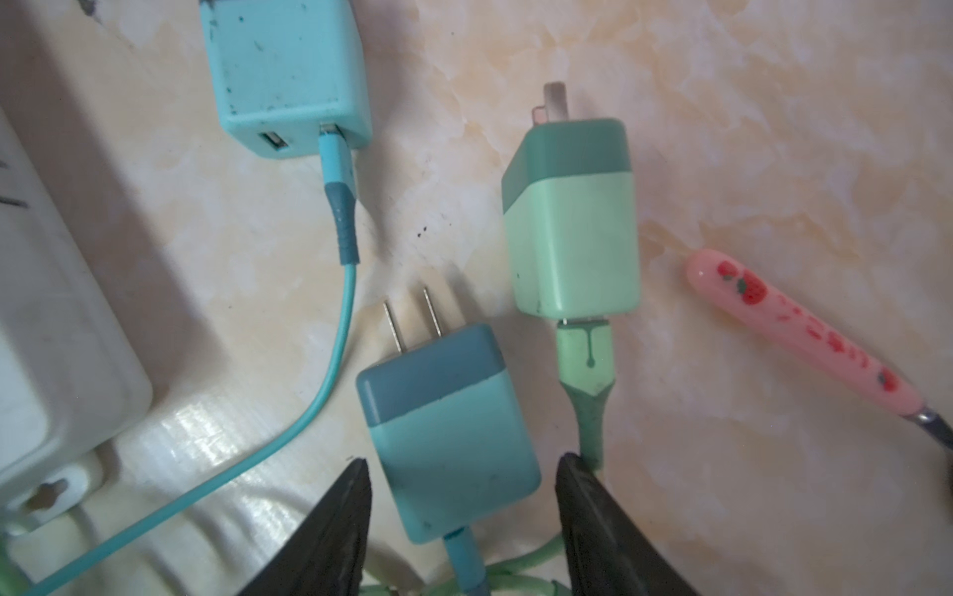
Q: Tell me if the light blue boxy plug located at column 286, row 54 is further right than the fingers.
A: no
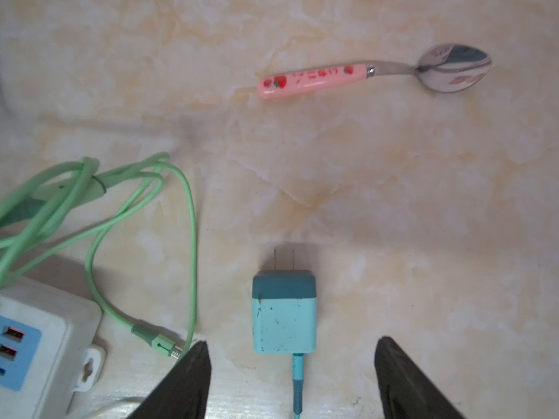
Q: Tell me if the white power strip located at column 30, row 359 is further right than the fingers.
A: no
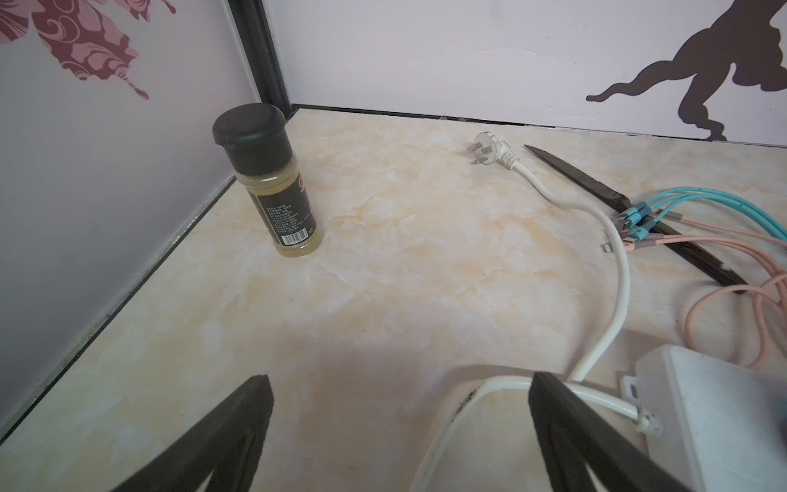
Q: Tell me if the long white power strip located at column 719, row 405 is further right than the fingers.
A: yes
